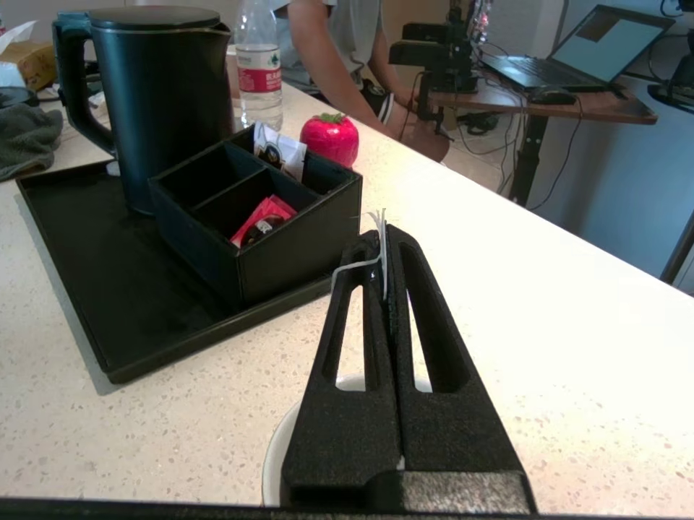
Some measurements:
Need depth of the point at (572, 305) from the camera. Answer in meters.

0.390 meters

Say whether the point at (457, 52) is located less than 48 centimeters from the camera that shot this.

no

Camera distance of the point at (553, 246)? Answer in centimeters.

46.9 centimeters

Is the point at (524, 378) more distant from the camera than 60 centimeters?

no

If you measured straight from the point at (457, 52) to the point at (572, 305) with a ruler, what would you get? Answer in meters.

0.952 meters

